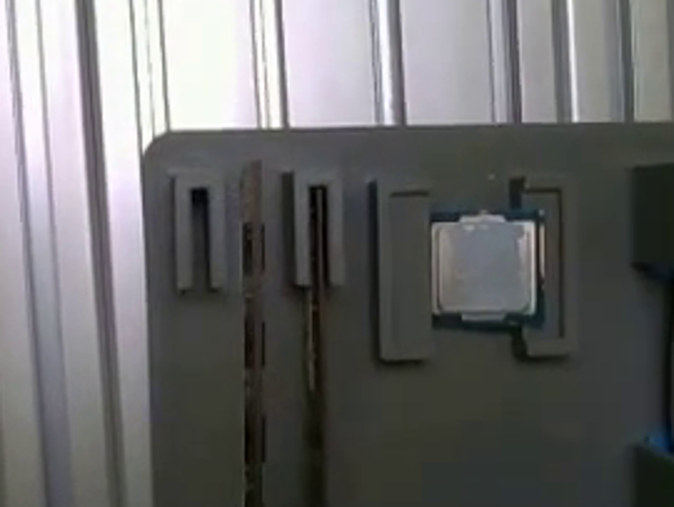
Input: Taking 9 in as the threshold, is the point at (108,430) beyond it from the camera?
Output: yes
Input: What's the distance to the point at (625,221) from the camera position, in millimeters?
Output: I'd estimate 338 mm.
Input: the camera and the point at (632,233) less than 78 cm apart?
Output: yes
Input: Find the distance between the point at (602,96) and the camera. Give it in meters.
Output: It's roughly 0.347 m from the lens.
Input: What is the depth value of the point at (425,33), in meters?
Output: 0.334 m from the camera.
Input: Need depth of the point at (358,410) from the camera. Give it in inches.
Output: That's 12.8 in.
